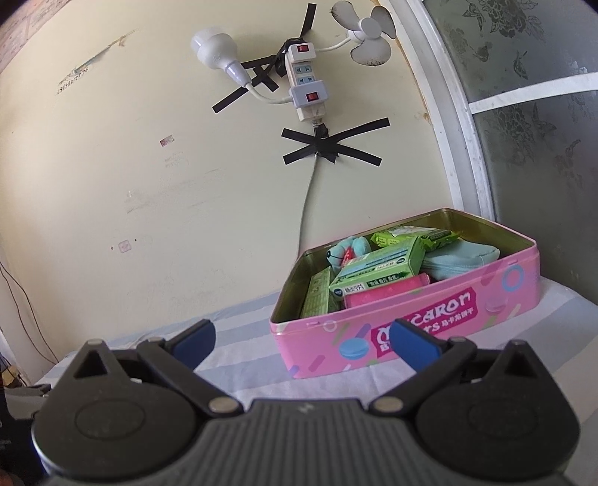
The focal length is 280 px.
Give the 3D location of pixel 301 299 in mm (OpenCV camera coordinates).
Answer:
(-9, 61, 406)

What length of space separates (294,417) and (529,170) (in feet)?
1.704

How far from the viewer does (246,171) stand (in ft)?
1.730

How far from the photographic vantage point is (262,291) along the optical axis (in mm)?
592

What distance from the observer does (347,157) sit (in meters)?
0.533

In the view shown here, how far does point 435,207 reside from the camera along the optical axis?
570 mm

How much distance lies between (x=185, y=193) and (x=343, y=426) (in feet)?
1.874

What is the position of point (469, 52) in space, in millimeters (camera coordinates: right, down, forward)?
(302, -381, 344)

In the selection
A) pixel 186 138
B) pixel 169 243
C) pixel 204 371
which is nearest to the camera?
pixel 204 371

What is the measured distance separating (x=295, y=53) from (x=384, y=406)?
537 millimetres

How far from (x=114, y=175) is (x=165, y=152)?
5.60 inches

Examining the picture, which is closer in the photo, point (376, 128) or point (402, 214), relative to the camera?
point (376, 128)

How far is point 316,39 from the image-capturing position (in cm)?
45.9

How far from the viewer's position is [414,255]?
320 millimetres

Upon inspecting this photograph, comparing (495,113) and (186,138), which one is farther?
(186,138)

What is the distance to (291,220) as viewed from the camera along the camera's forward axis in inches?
21.98

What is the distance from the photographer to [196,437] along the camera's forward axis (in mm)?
44

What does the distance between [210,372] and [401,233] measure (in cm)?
34.7

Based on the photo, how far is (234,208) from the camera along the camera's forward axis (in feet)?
1.788

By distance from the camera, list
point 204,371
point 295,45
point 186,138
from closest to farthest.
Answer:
1. point 204,371
2. point 295,45
3. point 186,138

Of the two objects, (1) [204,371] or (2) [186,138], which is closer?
(1) [204,371]

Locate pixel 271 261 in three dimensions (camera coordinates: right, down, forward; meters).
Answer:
(-0.075, 0.007, 0.577)

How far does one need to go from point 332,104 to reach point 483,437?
1.902 feet
